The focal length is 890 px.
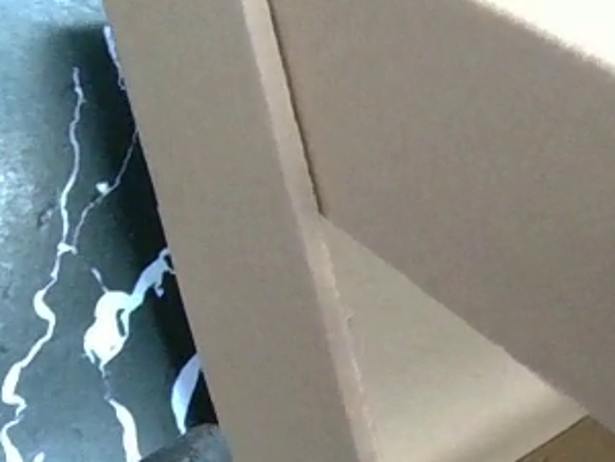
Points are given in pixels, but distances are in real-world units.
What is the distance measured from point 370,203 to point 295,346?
0.042 meters

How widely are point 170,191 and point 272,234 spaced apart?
36 millimetres

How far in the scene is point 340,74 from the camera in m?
0.174

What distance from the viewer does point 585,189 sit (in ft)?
0.459

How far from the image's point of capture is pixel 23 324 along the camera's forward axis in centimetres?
24.2

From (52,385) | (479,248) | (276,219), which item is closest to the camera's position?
(479,248)

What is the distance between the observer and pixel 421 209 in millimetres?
168

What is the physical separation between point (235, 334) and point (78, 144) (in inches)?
2.93

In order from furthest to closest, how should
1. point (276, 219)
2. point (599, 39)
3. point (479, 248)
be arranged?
point (276, 219), point (479, 248), point (599, 39)

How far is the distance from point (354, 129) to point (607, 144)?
2.17 inches

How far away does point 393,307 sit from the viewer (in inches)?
11.21

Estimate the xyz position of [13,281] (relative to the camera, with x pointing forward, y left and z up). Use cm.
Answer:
(24.2, 7.5, -1.4)

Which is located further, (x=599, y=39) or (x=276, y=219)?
(x=276, y=219)

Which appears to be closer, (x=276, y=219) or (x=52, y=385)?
(x=276, y=219)

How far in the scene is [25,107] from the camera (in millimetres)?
248

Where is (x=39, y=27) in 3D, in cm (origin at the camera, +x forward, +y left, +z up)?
(25.2, 6.9, 5.2)

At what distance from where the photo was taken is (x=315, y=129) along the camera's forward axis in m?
0.184

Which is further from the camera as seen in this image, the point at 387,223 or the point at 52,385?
the point at 52,385

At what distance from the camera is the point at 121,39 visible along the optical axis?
21.8 cm

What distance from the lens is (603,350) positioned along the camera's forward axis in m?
0.146

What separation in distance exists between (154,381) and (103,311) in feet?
0.081

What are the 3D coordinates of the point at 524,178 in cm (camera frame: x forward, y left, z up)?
(14.8, -3.7, 0.9)

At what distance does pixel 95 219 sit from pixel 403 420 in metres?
0.115
